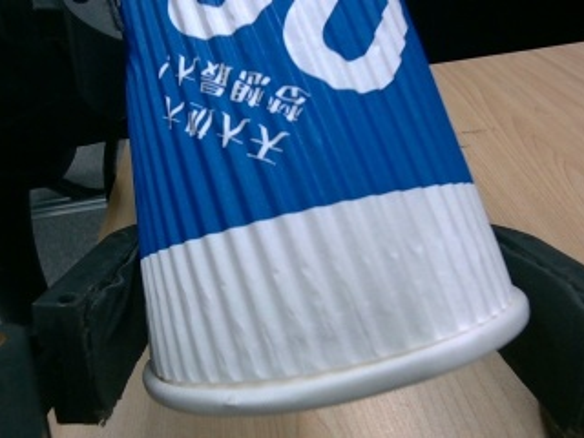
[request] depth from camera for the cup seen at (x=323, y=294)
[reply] It's roughly 53 millimeters from the lens.
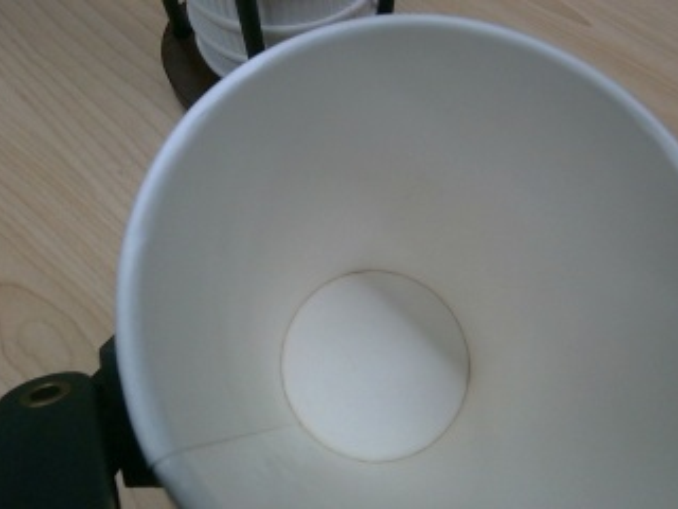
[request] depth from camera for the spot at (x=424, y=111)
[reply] It's roughly 83 millimeters from the lens.
